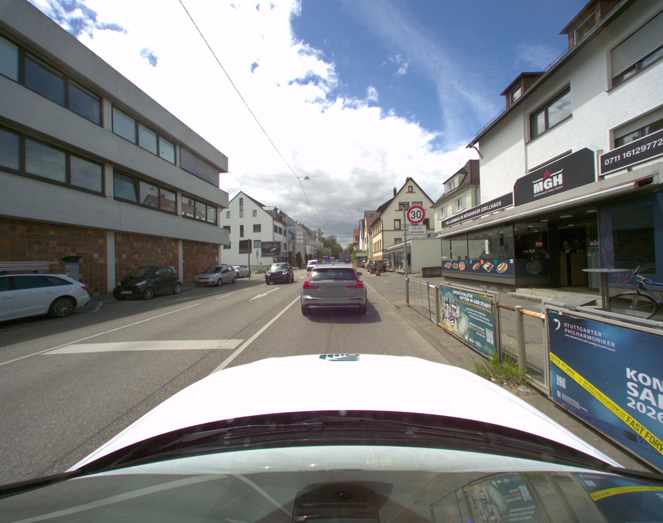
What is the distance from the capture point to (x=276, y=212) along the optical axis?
54.1 m

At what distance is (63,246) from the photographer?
11455 mm

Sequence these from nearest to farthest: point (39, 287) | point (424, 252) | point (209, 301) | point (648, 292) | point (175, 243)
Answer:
1. point (648, 292)
2. point (39, 287)
3. point (209, 301)
4. point (175, 243)
5. point (424, 252)

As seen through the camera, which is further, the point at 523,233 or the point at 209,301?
the point at 523,233

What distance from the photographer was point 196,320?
6.69 m

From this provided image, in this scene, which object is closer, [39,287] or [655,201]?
[655,201]

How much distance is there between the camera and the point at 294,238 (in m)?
61.8

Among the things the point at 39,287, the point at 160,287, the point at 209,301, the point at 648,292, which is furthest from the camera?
the point at 160,287

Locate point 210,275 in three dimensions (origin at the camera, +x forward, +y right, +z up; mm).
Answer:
(17249, -8768, -1063)

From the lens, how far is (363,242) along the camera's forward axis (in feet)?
227

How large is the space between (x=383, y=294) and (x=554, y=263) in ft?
20.4

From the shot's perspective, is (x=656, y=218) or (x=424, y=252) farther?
(x=424, y=252)

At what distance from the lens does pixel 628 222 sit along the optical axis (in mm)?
5464

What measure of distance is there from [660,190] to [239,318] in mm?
9686

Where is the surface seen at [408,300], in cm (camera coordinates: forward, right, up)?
(799, 231, -129)

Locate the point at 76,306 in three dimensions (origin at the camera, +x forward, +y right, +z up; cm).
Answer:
(828, -866, -151)

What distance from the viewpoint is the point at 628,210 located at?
5.43m

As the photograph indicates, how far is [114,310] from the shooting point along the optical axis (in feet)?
29.5

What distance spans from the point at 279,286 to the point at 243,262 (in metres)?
38.6

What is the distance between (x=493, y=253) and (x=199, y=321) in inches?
585

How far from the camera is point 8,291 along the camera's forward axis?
264 inches

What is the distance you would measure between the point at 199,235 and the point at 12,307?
14146 mm

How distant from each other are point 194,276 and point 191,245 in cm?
251
